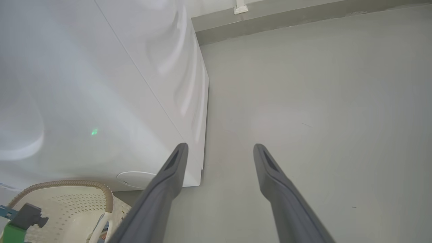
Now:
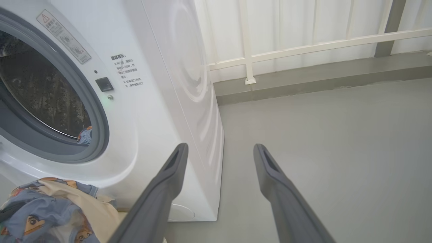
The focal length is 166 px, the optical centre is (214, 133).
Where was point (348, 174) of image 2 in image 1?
[366, 119]
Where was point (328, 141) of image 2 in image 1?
[340, 80]
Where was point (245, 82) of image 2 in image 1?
[235, 11]
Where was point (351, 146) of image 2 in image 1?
[369, 85]
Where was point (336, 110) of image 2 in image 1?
[350, 42]
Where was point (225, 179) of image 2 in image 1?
[210, 135]
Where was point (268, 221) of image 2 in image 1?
hidden
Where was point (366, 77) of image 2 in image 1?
out of view
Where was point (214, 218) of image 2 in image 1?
[197, 183]
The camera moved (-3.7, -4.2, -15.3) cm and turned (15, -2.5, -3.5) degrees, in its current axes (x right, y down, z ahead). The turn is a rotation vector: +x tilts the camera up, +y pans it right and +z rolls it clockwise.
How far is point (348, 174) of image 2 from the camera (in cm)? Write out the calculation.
In image 1: (366, 119)
Lens distortion: too large to triangulate
Estimated depth ~ 55.8 cm
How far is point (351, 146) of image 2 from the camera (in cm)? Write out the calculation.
In image 1: (369, 85)
Lens distortion: too large to triangulate
Estimated depth ~ 65.0 cm
